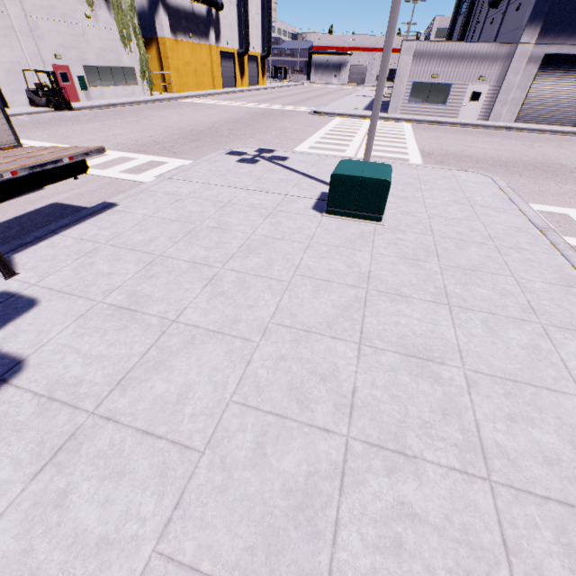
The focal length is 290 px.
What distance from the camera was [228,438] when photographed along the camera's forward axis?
2734 mm

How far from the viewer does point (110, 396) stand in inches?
120

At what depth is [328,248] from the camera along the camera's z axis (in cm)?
573

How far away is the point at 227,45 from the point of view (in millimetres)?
42312

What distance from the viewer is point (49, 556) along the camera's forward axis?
2.05m

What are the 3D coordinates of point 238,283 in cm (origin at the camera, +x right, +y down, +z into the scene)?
(-82, -8, 473)

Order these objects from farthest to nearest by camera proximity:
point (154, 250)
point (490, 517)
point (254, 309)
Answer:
point (154, 250)
point (254, 309)
point (490, 517)

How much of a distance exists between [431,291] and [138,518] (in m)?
4.66

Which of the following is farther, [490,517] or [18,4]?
[18,4]

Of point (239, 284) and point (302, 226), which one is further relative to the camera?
point (302, 226)

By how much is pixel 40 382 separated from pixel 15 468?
0.92 m

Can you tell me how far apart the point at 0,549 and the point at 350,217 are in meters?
6.97

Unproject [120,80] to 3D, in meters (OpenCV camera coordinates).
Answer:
(-15.53, -19.19, 26.64)

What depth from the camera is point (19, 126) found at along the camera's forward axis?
15.8m

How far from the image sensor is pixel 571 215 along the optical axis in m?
8.39

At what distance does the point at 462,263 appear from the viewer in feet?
18.0

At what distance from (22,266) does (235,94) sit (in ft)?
140

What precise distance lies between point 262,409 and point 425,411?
1.71 meters

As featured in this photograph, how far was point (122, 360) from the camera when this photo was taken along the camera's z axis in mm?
3424

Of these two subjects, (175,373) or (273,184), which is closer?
(175,373)

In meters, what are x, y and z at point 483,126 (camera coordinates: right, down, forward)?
(15.04, -12.41, 22.12)

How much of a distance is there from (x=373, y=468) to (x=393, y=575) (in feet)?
2.25

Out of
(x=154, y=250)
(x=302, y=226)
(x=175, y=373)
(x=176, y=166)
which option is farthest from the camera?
(x=176, y=166)
